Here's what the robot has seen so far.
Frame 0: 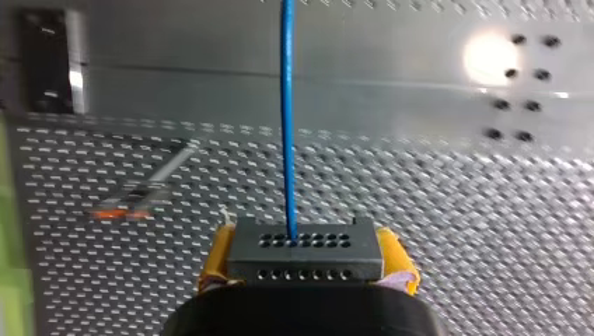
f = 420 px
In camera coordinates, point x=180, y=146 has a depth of 17.2 inches.
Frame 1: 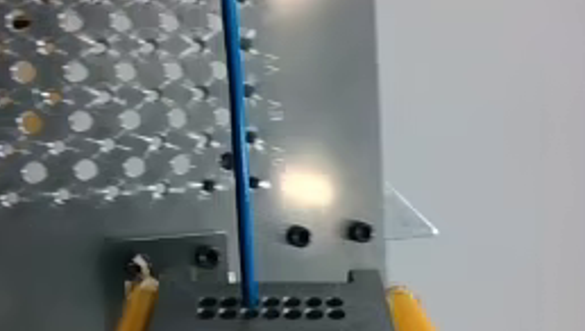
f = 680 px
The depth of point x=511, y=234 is 14.2 inches.
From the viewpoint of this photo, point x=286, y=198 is 11.9 inches away.
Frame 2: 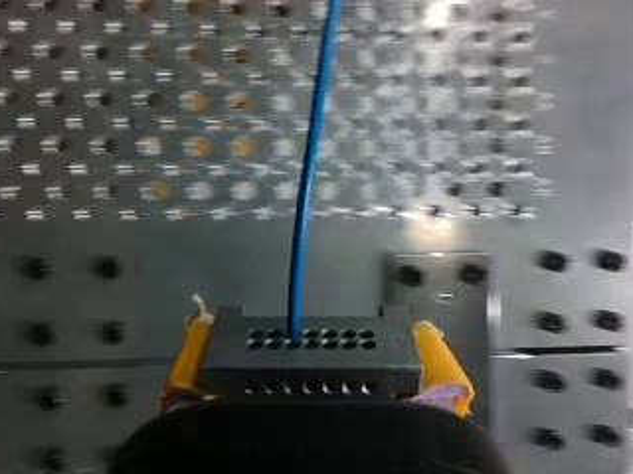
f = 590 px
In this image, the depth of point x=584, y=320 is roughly 11.7 inches.
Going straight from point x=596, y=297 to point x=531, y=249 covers 1.7 inches.
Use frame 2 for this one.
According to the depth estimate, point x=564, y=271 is 11.6 inches from the camera.
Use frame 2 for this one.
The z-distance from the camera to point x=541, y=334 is 11.7 inches.
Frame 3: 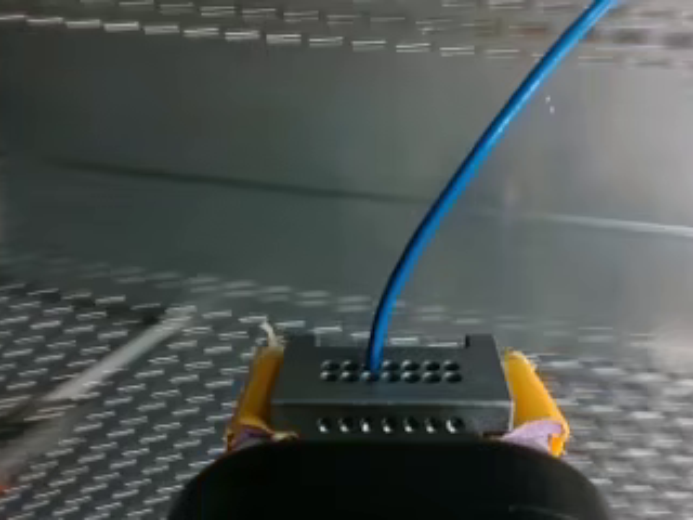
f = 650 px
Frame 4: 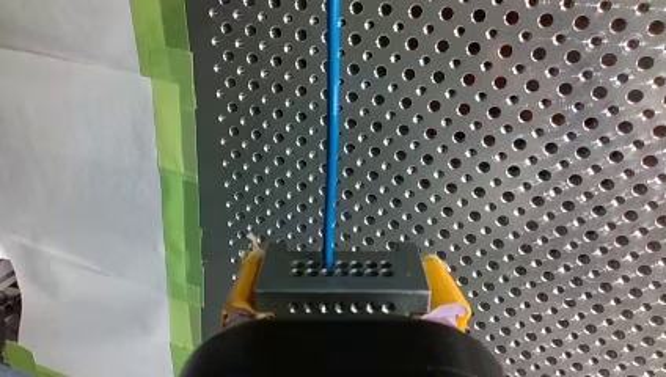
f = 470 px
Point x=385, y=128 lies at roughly 13.8 inches from the camera.
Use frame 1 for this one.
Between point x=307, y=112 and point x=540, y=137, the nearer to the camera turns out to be point x=307, y=112.
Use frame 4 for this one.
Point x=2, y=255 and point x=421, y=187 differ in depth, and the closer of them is point x=421, y=187.
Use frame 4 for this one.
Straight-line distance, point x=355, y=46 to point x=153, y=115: 7.6 inches.
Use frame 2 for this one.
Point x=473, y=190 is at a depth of 11.2 inches.
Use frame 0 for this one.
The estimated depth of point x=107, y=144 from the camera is 17.3 inches.
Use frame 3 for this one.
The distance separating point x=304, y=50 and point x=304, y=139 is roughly 1.6 inches.
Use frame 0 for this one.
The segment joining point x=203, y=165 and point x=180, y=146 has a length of 1.2 inches.
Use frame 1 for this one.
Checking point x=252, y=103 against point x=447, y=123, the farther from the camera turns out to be point x=447, y=123.
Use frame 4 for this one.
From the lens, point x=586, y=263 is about 13.8 inches away.
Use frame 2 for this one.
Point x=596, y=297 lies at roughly 11.7 inches from the camera.
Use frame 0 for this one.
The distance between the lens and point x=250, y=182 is 17.6 inches.
